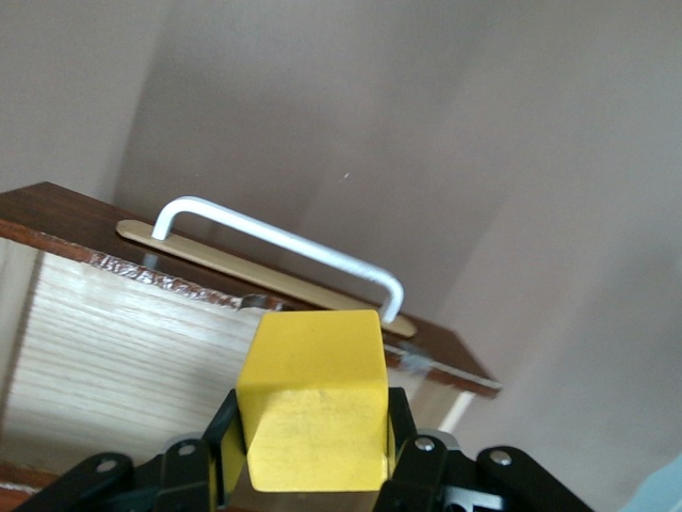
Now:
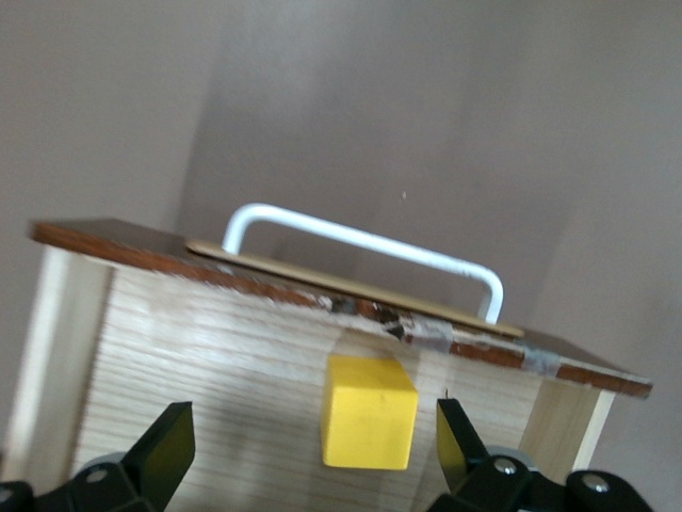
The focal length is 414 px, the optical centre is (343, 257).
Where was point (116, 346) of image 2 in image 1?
[49, 300]
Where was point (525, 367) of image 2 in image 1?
[402, 368]
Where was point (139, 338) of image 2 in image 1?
[72, 295]
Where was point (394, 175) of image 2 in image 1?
[339, 155]
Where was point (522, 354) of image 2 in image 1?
[400, 358]
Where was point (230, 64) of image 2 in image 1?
[183, 17]
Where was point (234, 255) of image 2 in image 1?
[163, 244]
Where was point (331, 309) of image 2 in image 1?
[241, 306]
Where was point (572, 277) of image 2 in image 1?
[489, 268]
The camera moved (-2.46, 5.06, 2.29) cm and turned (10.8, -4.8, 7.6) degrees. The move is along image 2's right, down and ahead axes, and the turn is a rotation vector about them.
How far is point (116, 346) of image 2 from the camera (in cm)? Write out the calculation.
Match in image 1: (49, 300)
Lens distortion: small
Corrected for the turn = (49, 300) rotated by (-10.8, 4.8, -7.6) degrees = (100, 413)
Parallax in y = 413 - 346 = 67 px
Pixels from centre = 413 - 257 = 156 px
Depth = (focal length × move down - pixels from centre × move ahead) / parallax = (414 × 5.06 - 156 × 2.29) / 67 = (2094.84 - 357.24) / 67 = 1737.6 / 67 = 25.9 cm
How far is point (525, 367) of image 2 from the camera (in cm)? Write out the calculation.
Match in image 1: (402, 368)
Lens distortion: small
Corrected for the turn = (402, 368) rotated by (-10.8, 4.8, -7.6) degrees = (465, 448)
Parallax in y = 448 - 367 = 81 px
Pixels from centre = 448 - 257 = 191 px
Depth = (focal length × move down - pixels from centre × move ahead) / parallax = (414 × 5.06 - 191 × 2.29) / 81 = (2094.84 - 437.39) / 81 = 1657.45 / 81 = 20.5 cm
